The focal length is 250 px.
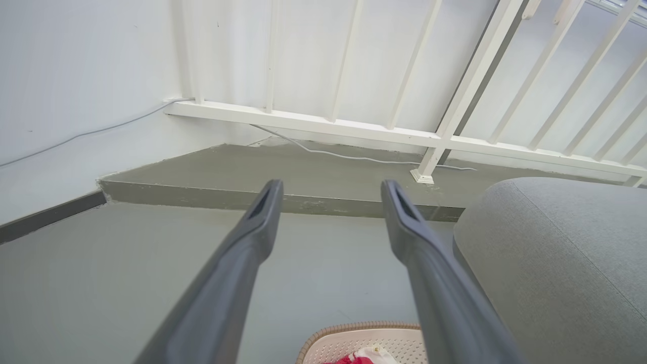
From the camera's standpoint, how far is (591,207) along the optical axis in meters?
0.46

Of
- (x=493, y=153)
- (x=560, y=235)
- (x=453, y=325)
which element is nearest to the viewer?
(x=453, y=325)

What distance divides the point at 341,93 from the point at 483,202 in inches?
17.90

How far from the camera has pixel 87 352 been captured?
0.41 m

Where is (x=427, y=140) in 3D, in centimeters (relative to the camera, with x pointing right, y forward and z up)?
(34.2, 80.1, 10.9)

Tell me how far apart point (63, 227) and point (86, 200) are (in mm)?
77

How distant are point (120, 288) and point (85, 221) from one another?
23.8 cm

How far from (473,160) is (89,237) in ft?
4.50

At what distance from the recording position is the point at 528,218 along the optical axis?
18.75 inches

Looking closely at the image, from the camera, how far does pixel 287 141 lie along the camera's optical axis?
951 millimetres

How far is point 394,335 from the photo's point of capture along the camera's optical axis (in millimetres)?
422

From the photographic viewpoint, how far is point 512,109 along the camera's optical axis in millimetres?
779

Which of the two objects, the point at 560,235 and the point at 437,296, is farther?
the point at 560,235

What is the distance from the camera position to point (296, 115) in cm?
73.3

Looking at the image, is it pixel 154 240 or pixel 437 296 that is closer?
pixel 437 296

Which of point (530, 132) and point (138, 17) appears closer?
point (138, 17)

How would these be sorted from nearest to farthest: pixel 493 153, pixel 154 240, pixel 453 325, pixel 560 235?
pixel 453 325
pixel 560 235
pixel 154 240
pixel 493 153

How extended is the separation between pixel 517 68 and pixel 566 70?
14.5 cm

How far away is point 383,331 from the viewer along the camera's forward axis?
16.37 inches

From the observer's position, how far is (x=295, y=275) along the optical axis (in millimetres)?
604

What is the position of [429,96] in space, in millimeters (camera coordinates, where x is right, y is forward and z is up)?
(411, 940, 297)

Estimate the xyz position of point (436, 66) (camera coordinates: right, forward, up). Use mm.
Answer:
(411, 874, 384)

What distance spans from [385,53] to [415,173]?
17.19 inches
